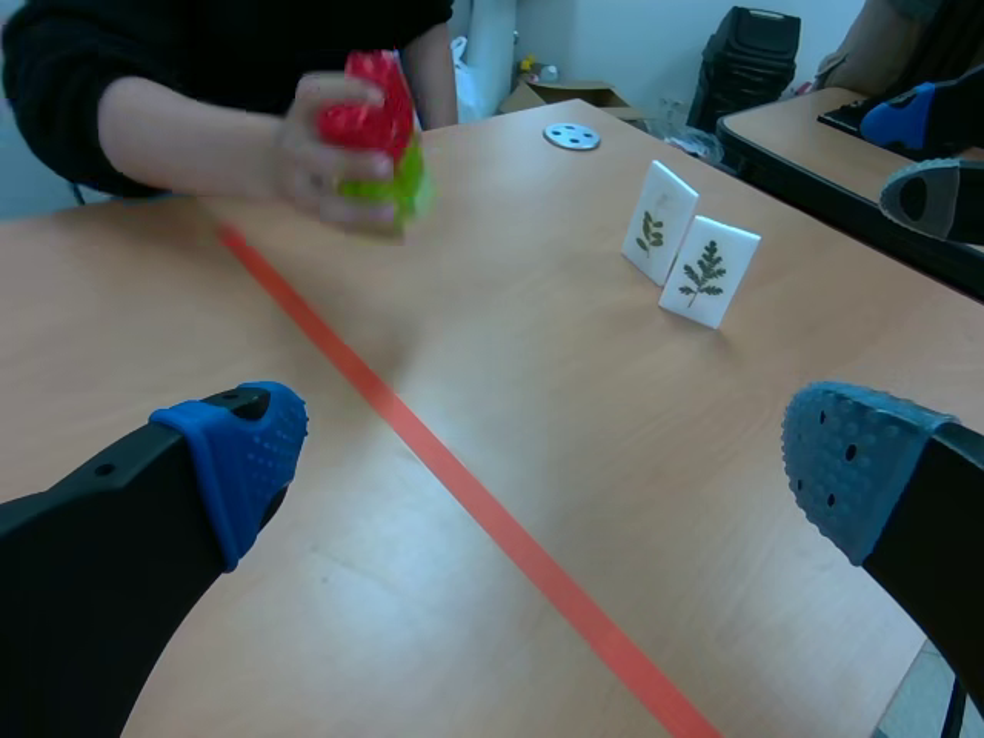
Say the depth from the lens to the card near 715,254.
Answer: 50.1 cm
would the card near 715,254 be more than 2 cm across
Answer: yes
